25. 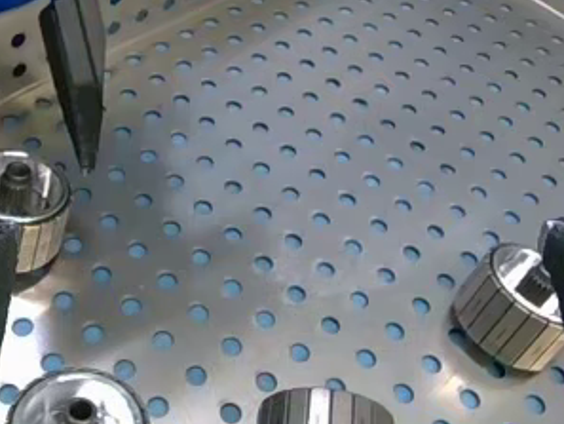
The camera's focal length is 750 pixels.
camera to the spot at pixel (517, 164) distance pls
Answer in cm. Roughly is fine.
31
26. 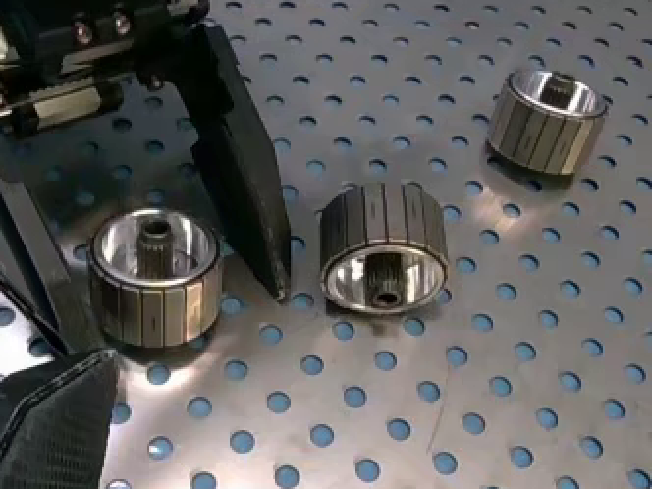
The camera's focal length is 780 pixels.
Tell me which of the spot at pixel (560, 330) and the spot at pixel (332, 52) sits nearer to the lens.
spot at pixel (560, 330)
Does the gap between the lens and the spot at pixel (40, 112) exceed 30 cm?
No.
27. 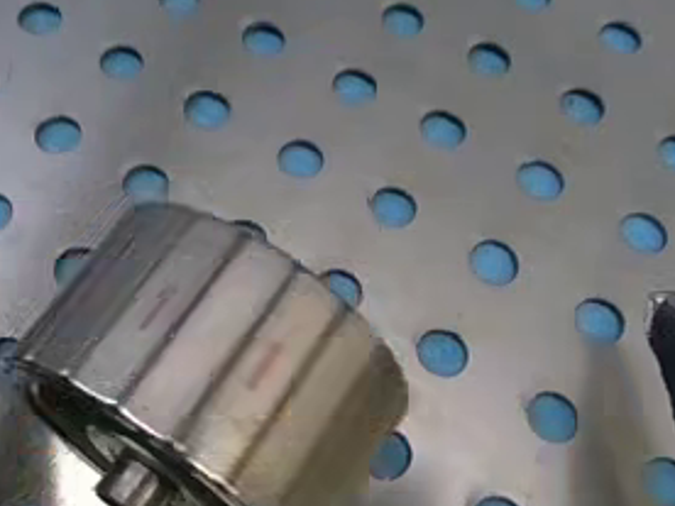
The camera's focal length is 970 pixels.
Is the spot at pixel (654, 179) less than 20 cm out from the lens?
Yes.
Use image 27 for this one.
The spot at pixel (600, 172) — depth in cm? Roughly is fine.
14
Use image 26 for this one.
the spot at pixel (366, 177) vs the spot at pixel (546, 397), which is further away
spot at pixel (366, 177)
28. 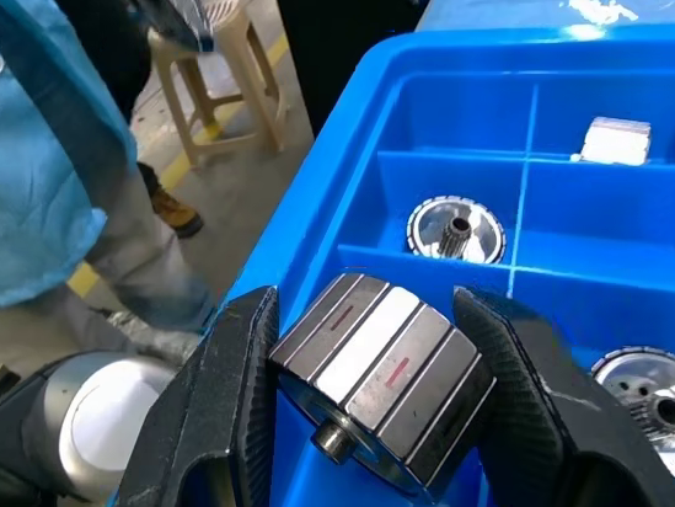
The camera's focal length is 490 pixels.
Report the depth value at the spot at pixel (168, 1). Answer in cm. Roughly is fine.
10
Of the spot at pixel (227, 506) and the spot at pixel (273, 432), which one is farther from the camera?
spot at pixel (273, 432)
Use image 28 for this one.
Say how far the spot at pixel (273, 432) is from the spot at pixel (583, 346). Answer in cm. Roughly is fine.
11
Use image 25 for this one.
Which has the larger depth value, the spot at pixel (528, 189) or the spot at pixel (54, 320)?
spot at pixel (528, 189)
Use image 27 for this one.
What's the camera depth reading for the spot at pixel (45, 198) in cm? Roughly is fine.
13
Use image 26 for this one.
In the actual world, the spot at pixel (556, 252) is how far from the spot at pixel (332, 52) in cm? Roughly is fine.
11
